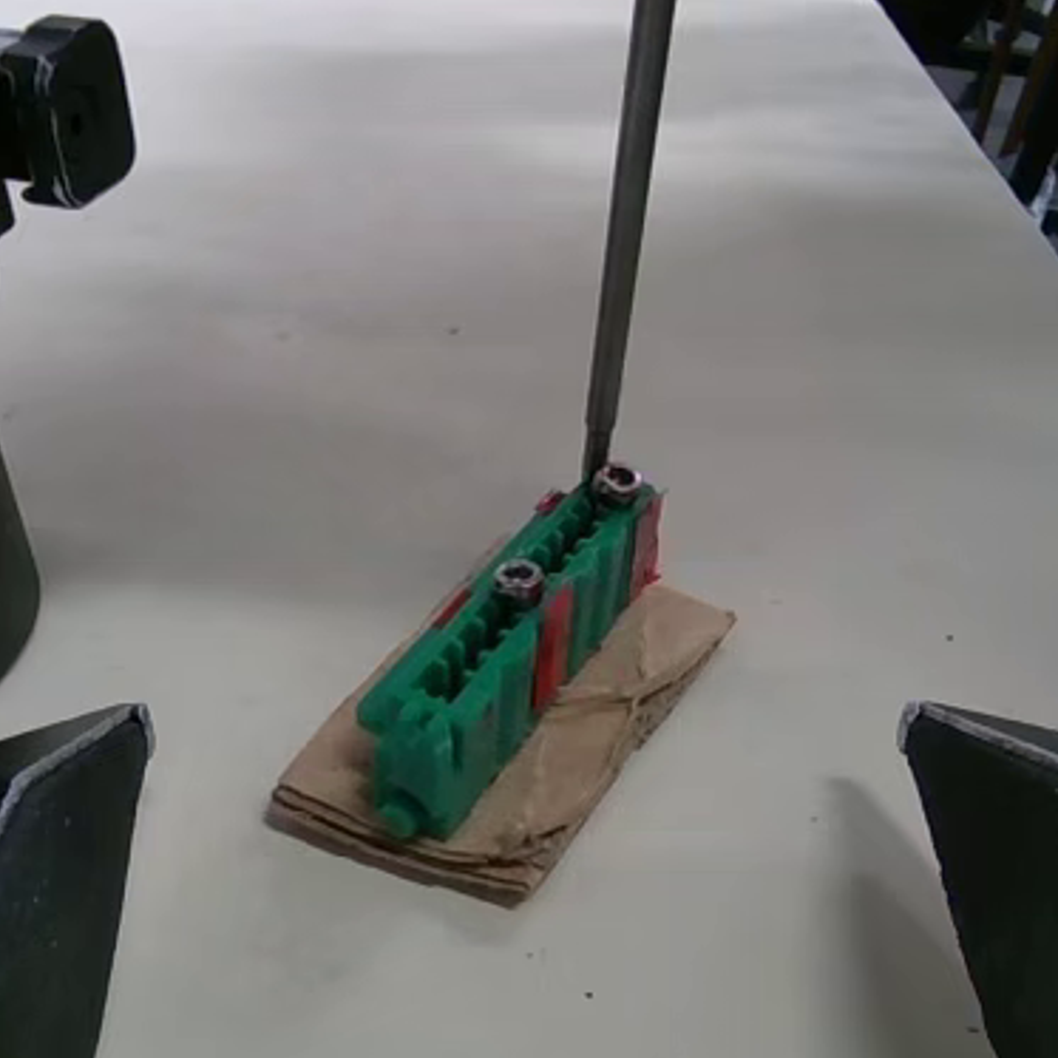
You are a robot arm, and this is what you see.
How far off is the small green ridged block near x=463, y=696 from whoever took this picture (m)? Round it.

0.10 meters

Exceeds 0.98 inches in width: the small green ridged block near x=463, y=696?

no

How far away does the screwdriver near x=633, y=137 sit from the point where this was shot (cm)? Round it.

9 centimeters

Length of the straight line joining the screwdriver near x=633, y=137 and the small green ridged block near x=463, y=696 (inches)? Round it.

2 inches

